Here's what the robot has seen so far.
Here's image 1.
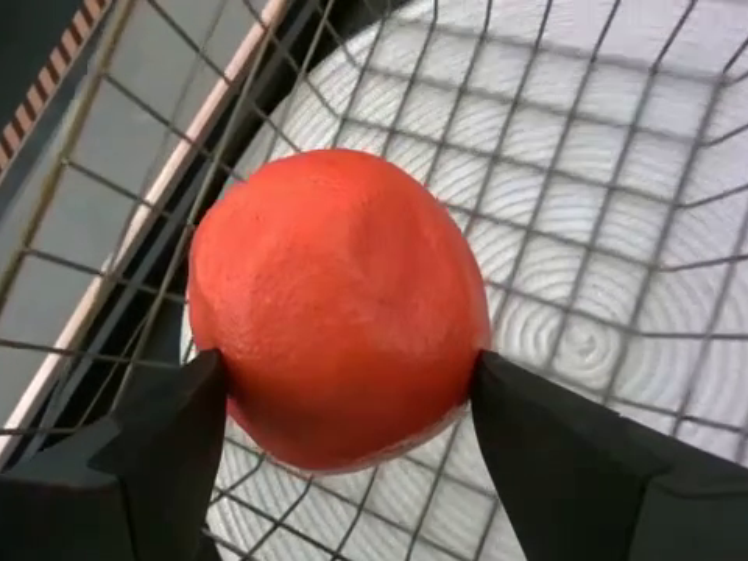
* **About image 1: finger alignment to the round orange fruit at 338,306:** Left 0.1 inches, up 0.8 inches
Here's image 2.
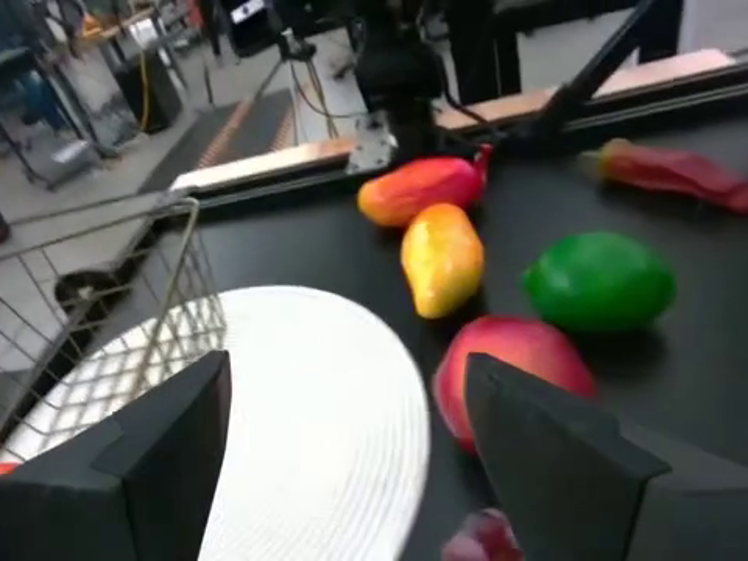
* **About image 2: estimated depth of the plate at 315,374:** 15.3 inches
